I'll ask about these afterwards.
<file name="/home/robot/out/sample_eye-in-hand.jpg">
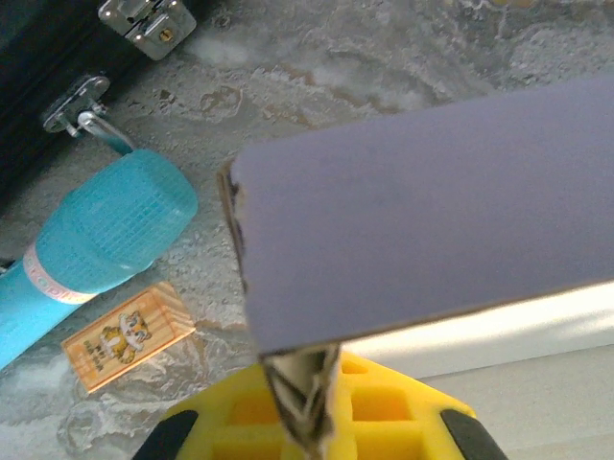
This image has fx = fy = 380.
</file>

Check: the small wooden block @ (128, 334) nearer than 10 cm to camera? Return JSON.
{"answer": false}
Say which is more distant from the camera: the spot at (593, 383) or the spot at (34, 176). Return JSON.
{"answer": "spot at (34, 176)"}
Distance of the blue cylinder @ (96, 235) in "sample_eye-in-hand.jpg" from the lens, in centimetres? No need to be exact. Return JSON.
{"answer_cm": 15}
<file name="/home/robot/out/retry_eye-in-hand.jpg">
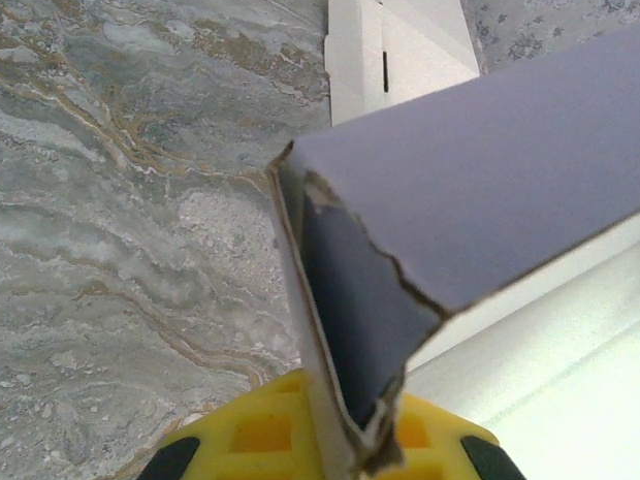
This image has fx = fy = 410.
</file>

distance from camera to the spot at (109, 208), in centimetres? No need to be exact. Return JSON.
{"answer_cm": 20}
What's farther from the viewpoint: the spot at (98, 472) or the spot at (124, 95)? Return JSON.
{"answer": "spot at (124, 95)"}
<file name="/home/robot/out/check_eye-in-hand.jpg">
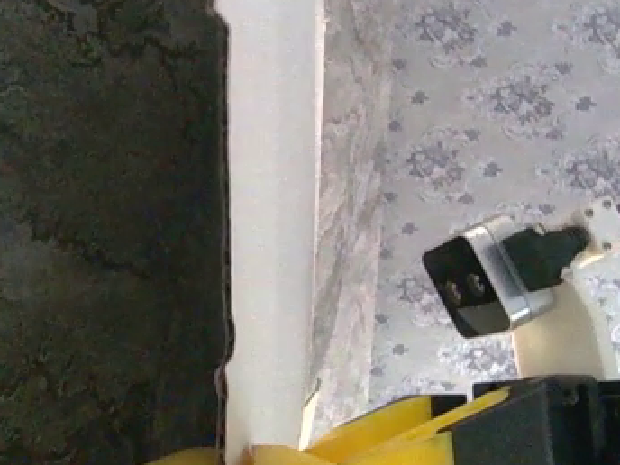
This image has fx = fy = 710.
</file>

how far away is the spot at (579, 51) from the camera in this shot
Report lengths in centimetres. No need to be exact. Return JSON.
{"answer_cm": 58}
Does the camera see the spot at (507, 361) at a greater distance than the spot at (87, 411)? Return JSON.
{"answer": true}
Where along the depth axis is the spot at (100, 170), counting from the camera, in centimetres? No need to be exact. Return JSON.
{"answer_cm": 15}
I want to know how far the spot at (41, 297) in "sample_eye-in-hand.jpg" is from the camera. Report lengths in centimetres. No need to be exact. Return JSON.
{"answer_cm": 16}
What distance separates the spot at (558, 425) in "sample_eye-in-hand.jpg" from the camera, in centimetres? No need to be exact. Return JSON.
{"answer_cm": 16}
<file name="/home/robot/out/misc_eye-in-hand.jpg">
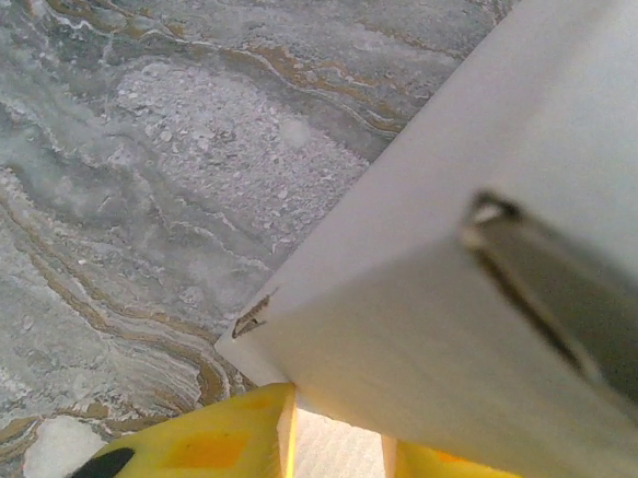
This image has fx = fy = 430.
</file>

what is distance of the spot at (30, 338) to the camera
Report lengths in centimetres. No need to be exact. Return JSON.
{"answer_cm": 12}
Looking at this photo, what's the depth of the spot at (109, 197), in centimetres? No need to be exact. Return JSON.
{"answer_cm": 14}
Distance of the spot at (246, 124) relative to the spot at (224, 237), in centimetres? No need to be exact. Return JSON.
{"answer_cm": 5}
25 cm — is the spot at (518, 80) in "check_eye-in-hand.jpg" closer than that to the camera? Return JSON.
{"answer": false}
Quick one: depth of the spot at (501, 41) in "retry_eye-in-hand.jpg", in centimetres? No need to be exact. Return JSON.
{"answer_cm": 65}
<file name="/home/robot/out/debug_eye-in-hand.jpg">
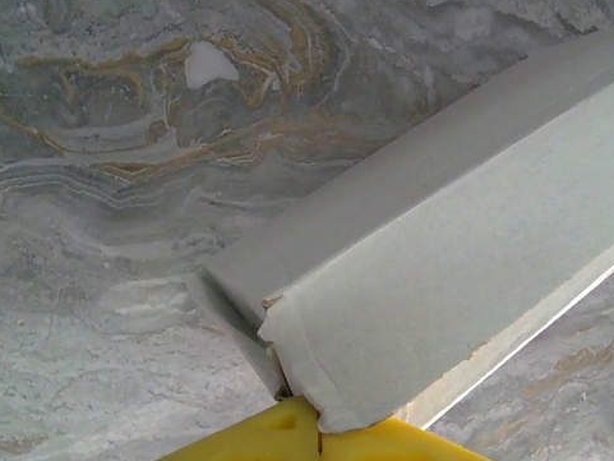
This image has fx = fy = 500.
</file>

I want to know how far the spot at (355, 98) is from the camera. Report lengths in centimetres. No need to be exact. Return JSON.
{"answer_cm": 23}
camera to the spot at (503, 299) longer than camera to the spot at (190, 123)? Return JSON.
{"answer": false}
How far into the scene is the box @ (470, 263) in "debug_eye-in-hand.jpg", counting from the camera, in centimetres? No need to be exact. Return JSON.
{"answer_cm": 10}
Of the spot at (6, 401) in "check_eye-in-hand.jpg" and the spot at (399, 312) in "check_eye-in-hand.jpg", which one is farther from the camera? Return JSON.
{"answer": "spot at (399, 312) in \"check_eye-in-hand.jpg\""}
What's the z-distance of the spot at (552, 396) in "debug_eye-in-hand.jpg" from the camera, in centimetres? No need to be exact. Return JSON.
{"answer_cm": 30}
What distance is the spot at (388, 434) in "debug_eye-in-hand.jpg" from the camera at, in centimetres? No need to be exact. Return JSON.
{"answer_cm": 7}
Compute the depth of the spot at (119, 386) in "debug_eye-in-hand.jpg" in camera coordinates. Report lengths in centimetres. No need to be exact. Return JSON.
{"answer_cm": 21}
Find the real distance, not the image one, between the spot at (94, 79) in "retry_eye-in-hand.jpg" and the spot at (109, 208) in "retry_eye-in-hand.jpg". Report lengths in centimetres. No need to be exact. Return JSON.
{"answer_cm": 7}
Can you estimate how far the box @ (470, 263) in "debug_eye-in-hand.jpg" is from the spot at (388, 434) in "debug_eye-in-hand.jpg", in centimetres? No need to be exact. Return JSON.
{"answer_cm": 4}
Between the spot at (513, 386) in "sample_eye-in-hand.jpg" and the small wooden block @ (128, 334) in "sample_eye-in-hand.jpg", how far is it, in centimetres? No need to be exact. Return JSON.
{"answer_cm": 18}
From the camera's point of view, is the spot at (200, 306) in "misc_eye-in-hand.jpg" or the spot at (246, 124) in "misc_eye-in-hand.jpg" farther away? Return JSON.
{"answer": "spot at (246, 124) in \"misc_eye-in-hand.jpg\""}
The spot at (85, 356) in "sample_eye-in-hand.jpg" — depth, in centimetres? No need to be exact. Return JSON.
{"answer_cm": 18}
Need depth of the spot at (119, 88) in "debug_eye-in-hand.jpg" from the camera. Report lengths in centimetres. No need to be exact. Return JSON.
{"answer_cm": 19}
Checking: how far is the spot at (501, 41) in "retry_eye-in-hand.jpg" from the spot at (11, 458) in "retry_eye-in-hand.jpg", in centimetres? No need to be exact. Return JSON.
{"answer_cm": 76}
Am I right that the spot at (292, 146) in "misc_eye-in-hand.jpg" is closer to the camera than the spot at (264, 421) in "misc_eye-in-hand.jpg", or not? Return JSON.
{"answer": false}
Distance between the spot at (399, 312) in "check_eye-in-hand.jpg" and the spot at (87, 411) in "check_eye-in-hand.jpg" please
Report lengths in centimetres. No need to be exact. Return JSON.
{"answer_cm": 52}
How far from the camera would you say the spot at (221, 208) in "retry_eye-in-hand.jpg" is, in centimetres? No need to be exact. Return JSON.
{"answer_cm": 25}
